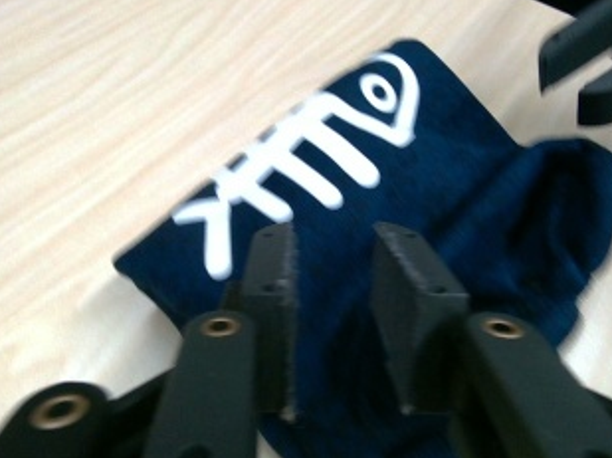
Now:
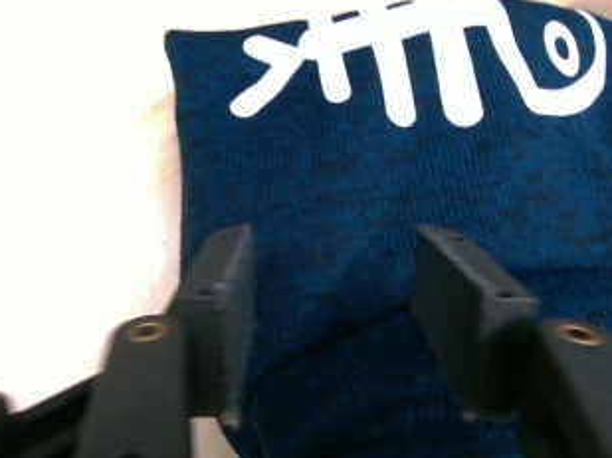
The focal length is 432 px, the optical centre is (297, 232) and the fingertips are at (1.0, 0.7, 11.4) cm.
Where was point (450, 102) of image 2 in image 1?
[353, 172]
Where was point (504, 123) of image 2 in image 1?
[393, 167]
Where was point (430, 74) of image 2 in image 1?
[327, 161]
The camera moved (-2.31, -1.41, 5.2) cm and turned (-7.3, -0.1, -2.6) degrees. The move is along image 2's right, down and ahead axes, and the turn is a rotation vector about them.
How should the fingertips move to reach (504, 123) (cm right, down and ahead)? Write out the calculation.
Match in image 1: (393, 167)
Lens distortion: small
With the camera's turn undone = (393, 167) rotated by (7.3, 0.1, 2.6) degrees = (401, 114)
Parallax in x = 401 - 504 = -103 px
Pixels from centre = 401 - 297 = 104 px
Depth = (focal length · move right - pixels from centre · move ahead) / parallax = (432 · (-2.31) - 104 · 5.2) / (-103) = (-997.92 - 540.8) / (-103) = -1538.72 / (-103) = 14.9 cm
Right of the camera = (x - centre x) · depth / focal length = (504 - 297) · 14.9 / 432 = 7.1 cm
Down from the camera = (y - centre y) · depth / focal length = (123 - 232) · 14.9 / 432 = -3.8 cm
Offset = (right, down, depth) - fingertips = (7.1, -3.8, 14.9) - (1.0, 0.7, 11.4) = (6.1, -4.5, 3.5) cm
Would closing now pinch that exact spot? no
